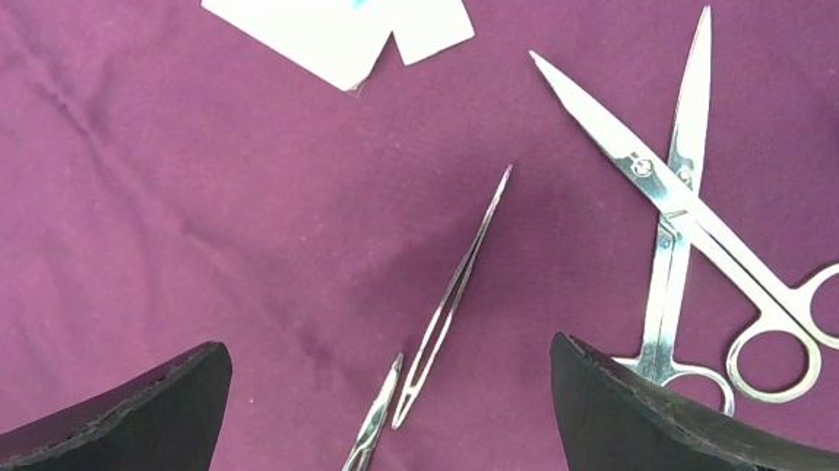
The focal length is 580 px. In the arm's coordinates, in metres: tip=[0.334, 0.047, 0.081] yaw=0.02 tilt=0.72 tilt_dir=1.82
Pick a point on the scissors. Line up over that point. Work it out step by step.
Scissors: at (782, 306)
Where the gripper would land: (423, 306)
Error right in the image ~ 0.114 m
Error up in the image ~ 0.003 m
Image right, in the arm's axes = (cos(yaw), sin(yaw)) = (cos(0.02), sin(0.02)) = (1.000, 0.020)
Image up, in the arm's axes = (-sin(yaw), cos(yaw)) = (-0.020, 1.000)
Move = error right * image right + error up * image up = 0.114 * (1.000, 0.020) + 0.003 * (-0.020, 1.000) = (0.114, 0.005) m
Target = tip + move = (0.334, 0.047) + (0.114, 0.005) = (0.448, 0.052) m
Length of the move = sqrt(0.114**2 + 0.005**2) = 0.114 m
Lined up before moving (within 0.02 m)? 0.114 >= 0.02, so no
